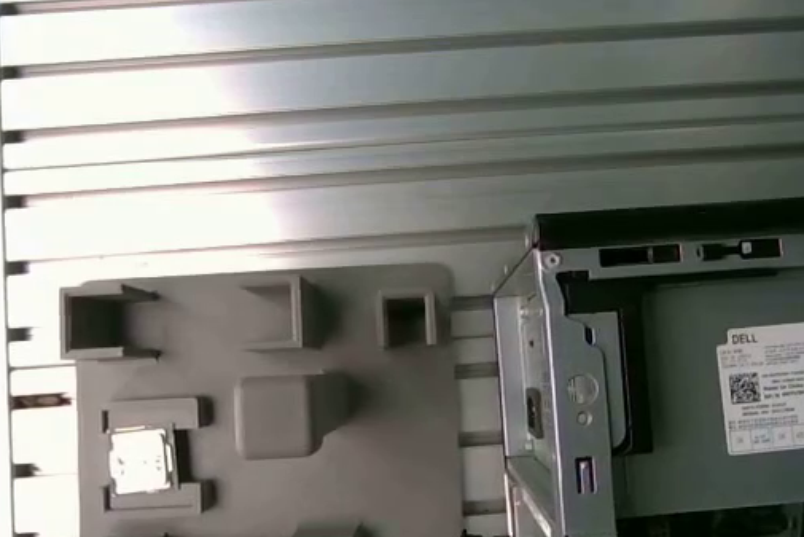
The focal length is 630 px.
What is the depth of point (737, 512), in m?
0.337
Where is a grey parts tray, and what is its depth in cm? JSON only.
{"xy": [276, 410], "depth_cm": 22.3}
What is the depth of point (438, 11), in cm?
38.4
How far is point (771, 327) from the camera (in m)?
0.214
